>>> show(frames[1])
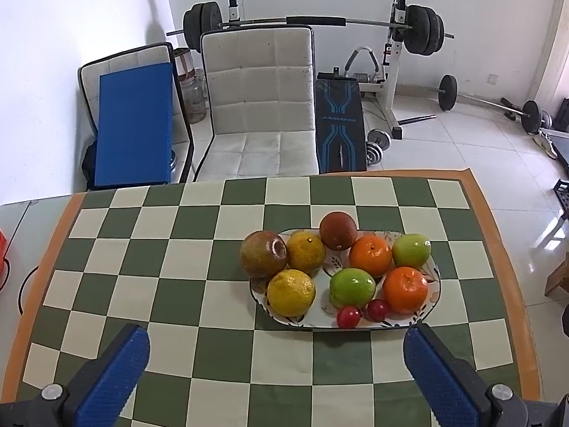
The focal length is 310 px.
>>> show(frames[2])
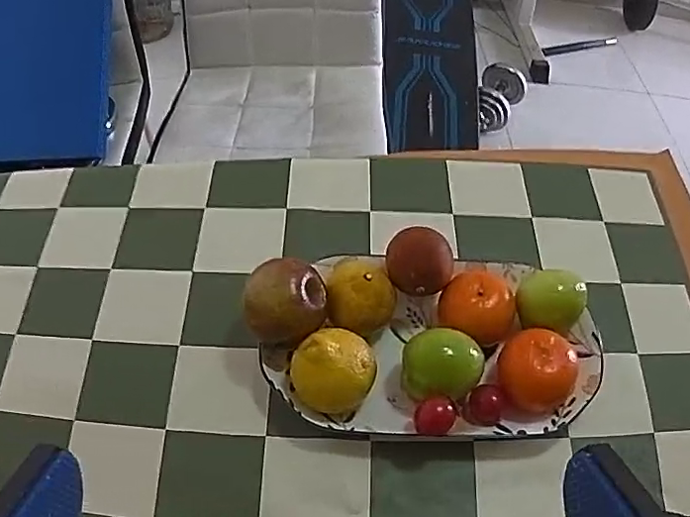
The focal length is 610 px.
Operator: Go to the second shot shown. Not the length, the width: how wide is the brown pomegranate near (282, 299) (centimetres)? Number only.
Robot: 6.2
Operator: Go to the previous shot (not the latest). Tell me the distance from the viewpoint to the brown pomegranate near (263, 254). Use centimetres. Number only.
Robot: 39.0
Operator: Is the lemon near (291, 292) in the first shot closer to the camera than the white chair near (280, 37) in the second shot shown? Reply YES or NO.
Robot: YES
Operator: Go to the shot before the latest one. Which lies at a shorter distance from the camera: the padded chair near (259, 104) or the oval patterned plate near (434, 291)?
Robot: oval patterned plate
